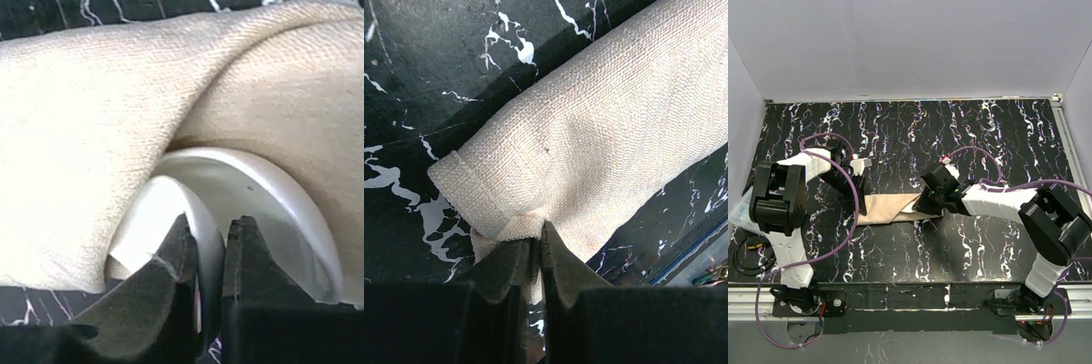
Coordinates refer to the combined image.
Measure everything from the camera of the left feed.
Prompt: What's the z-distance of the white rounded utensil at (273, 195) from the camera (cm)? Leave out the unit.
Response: 13

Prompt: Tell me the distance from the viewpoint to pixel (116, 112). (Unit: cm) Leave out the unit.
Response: 16

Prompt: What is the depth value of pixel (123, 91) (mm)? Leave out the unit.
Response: 152

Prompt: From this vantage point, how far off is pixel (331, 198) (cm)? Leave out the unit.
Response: 13

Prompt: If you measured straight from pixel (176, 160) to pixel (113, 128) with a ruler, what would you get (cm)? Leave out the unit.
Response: 2

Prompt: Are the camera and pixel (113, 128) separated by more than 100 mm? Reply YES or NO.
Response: YES

